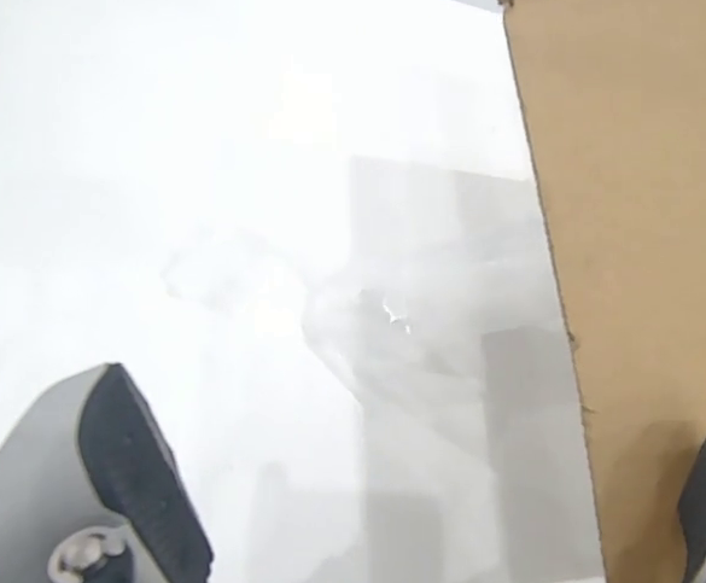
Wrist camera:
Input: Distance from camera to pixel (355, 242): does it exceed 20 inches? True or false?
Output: false
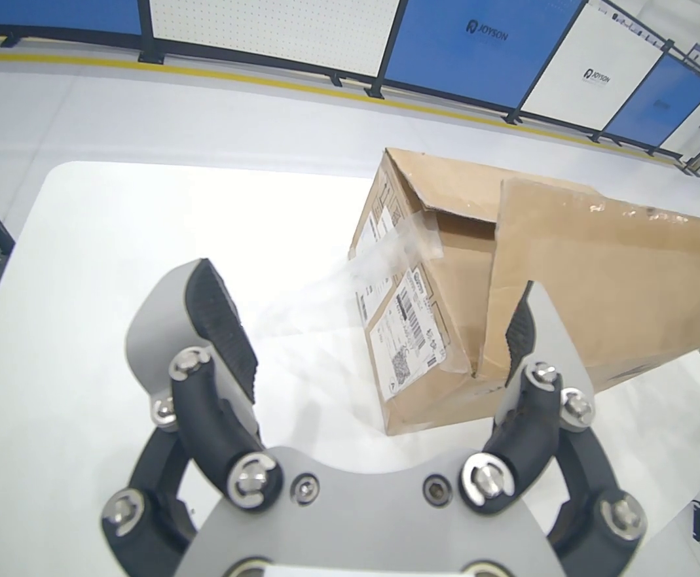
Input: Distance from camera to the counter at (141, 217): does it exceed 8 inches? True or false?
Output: true
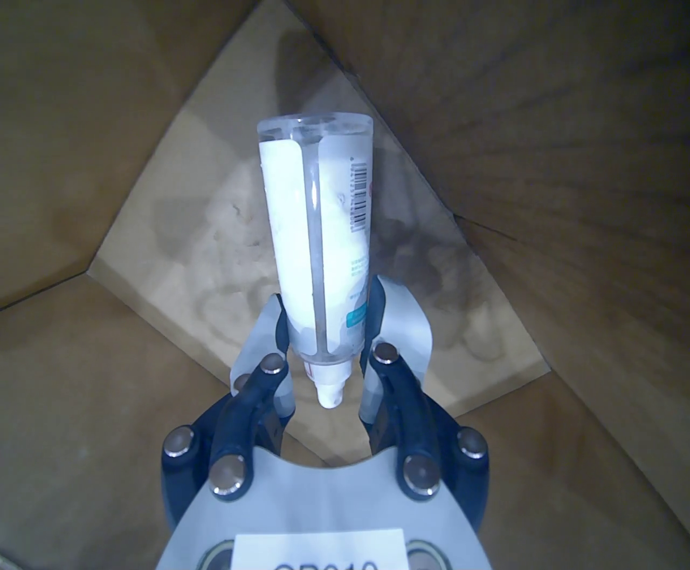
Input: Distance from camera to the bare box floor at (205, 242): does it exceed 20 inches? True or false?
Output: false
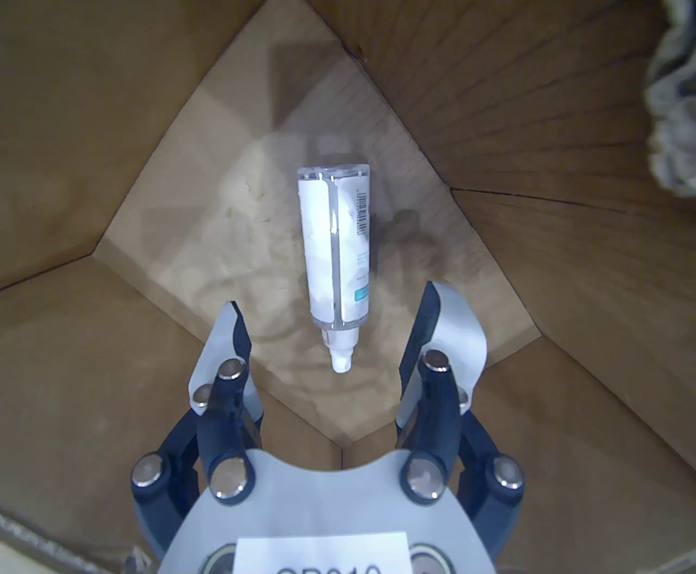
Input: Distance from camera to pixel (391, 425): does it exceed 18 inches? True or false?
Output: false
